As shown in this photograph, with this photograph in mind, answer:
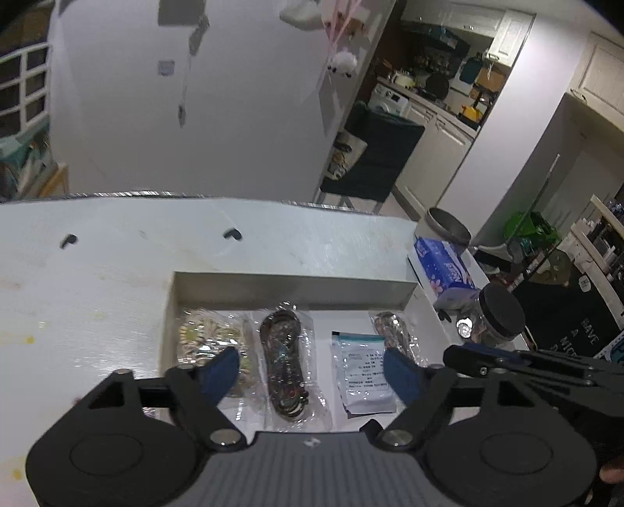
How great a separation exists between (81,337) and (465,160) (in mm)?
2090

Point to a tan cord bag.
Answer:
[394, 340]

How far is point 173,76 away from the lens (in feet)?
2.304

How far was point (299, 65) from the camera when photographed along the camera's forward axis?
78.4 centimetres

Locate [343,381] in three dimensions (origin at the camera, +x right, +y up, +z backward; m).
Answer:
(0.036, -0.109, -0.314)

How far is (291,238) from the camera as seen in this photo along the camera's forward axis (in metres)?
0.455

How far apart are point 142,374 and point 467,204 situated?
1.940 metres

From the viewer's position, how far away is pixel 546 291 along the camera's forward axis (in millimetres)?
1197

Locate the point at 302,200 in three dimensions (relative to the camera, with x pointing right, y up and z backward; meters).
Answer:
(-0.038, 0.376, -1.255)

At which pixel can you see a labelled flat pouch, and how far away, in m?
(365, 370), 0.331 m

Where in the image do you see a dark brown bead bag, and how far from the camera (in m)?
(282, 363), 0.293 m

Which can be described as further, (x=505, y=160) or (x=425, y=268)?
(x=505, y=160)

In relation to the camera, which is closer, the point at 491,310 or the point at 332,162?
the point at 491,310

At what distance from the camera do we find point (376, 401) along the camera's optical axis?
1.008 ft

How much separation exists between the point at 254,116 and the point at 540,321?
67.21 inches

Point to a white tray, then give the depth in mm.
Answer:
(296,286), 345 mm

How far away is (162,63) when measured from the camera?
0.651 metres

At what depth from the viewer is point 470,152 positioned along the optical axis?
1569mm

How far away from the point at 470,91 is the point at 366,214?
248.8 cm

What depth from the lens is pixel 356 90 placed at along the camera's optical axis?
906 mm

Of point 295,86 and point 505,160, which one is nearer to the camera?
point 295,86
